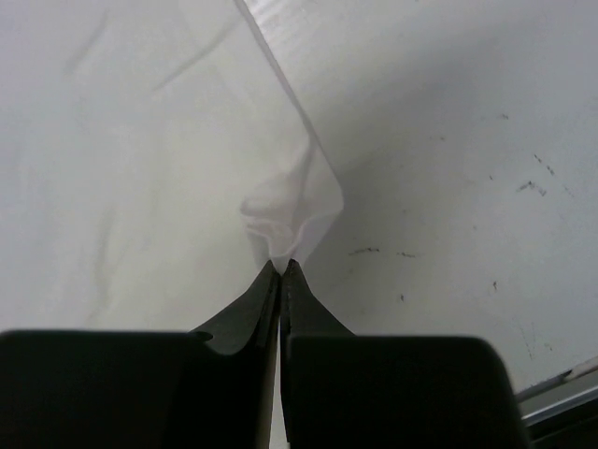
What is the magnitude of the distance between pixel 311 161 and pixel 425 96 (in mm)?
57

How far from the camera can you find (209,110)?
0.158 meters

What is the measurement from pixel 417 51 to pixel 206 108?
0.093m

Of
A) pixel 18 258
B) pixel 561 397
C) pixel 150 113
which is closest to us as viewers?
pixel 150 113

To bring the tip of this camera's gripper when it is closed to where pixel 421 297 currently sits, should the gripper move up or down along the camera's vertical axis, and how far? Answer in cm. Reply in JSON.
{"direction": "down", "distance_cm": 2.0}

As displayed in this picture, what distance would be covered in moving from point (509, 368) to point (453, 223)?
10.7 centimetres

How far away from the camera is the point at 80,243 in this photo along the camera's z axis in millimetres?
175

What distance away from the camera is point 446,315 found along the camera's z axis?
0.203m

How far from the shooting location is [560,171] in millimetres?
175

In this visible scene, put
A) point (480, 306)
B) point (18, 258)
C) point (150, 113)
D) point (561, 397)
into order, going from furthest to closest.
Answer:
point (561, 397) > point (480, 306) > point (18, 258) > point (150, 113)

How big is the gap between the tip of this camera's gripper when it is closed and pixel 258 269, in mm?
40

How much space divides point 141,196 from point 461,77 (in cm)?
15.2

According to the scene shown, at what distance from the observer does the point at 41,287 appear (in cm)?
18.3

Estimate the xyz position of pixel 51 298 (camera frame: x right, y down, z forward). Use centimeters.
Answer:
(-12.7, 3.5, 18.6)

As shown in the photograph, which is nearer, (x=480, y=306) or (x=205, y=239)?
(x=205, y=239)

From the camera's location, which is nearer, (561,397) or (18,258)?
(18,258)

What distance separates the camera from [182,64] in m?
0.151

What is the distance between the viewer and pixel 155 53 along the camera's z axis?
0.488ft

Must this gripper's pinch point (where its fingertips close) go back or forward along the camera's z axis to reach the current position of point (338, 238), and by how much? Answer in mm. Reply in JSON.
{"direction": "forward", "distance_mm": 34}

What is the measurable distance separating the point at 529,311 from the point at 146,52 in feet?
0.764

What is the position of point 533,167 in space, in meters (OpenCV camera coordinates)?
(0.112, -0.030, 0.173)

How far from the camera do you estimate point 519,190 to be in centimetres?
17.7

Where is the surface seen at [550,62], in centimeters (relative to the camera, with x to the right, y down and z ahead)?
(10.8, -7.2, 15.6)

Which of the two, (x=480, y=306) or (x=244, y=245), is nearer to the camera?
(x=244, y=245)

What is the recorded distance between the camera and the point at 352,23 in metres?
0.148

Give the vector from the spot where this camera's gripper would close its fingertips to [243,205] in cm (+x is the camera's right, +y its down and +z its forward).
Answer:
(-2.0, -2.8, 2.4)

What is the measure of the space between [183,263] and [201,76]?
8.8cm
